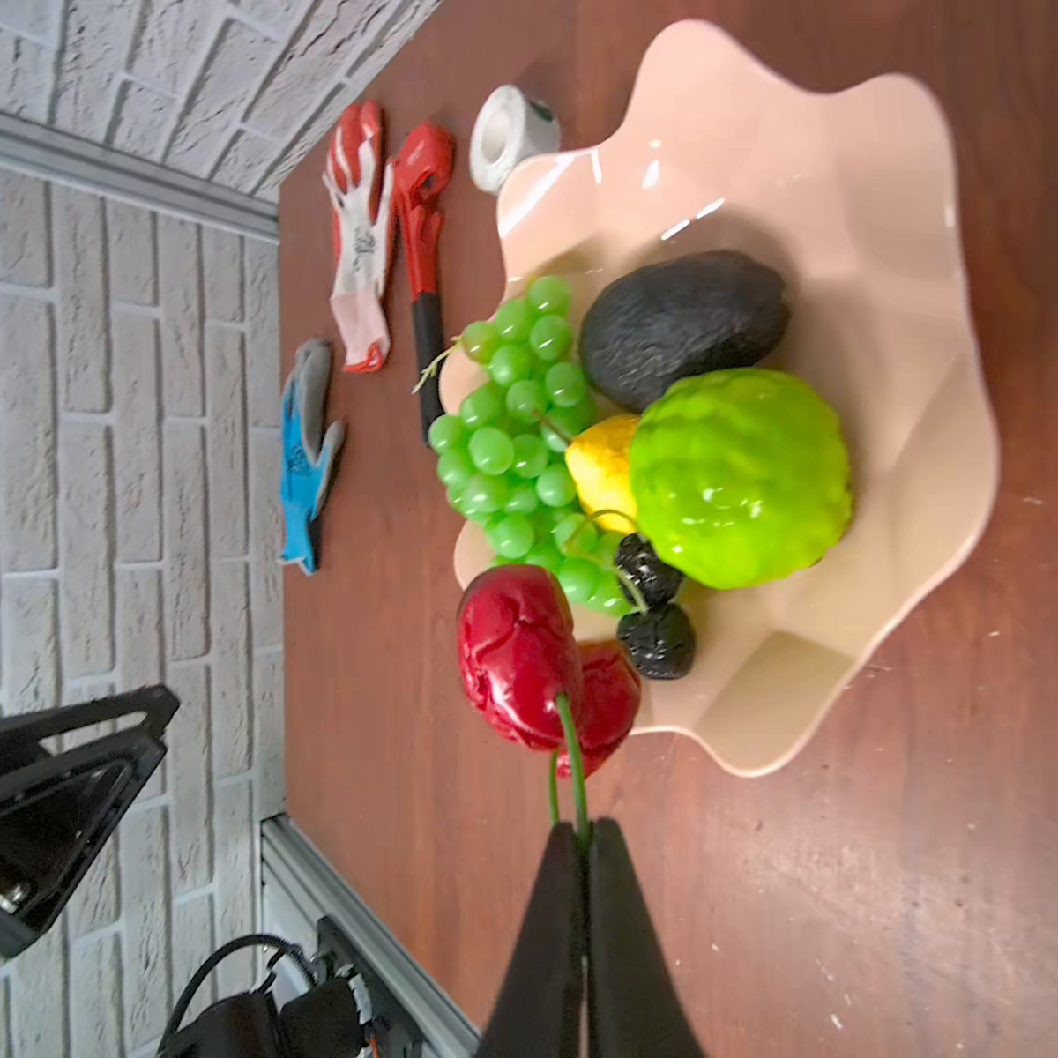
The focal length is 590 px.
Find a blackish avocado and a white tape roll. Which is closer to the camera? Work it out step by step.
Blackish avocado: pixel (697, 314), depth ≈ 22.0 cm
White tape roll: pixel (515, 134), depth ≈ 33.9 cm
Comparison: 22.0 < 33.9
Closer: blackish avocado
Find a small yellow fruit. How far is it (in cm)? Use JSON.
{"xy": [597, 457], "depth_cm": 24.8}
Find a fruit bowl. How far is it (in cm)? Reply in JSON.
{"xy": [744, 163], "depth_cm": 22.2}
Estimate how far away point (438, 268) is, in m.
0.451
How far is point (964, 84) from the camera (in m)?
0.203
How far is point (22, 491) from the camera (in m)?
0.621
